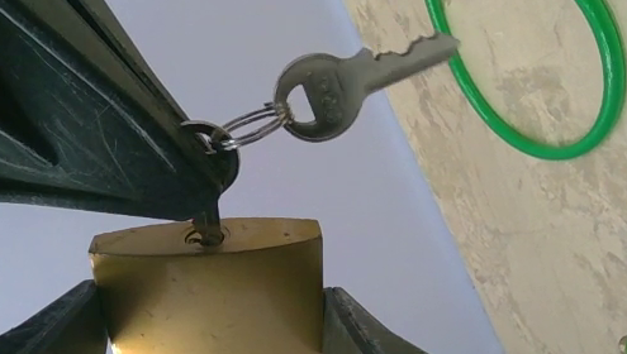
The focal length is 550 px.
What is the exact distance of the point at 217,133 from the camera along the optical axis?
4.70 inches

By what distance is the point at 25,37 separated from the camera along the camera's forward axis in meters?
0.091

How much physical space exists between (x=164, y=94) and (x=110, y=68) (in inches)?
0.72

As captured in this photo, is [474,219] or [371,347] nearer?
[371,347]

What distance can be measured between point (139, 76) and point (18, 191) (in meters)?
0.035

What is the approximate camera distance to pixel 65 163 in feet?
0.350

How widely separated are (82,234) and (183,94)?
22.5cm

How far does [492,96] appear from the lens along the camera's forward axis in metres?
0.559

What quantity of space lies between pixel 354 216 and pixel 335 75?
65.6 centimetres

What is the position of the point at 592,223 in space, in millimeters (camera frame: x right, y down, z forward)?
(245, 42, 515)

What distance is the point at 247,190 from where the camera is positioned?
2.396ft

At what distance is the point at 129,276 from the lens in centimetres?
12.0

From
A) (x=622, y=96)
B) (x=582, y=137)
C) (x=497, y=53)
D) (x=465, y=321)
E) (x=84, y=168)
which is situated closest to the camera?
(x=84, y=168)

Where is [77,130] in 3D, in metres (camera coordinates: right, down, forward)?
(-0.047, -0.009, 0.103)

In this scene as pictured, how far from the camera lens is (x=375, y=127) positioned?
0.787 m

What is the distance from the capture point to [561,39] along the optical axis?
0.453 m

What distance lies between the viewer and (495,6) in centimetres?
50.0

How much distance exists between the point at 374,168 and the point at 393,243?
10.9cm

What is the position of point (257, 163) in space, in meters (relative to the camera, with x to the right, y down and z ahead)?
(-0.078, -0.017, 0.736)

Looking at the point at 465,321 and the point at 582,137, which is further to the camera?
the point at 465,321

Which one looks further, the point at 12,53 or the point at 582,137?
the point at 582,137

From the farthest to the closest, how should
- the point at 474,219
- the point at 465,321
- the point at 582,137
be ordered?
the point at 465,321, the point at 474,219, the point at 582,137
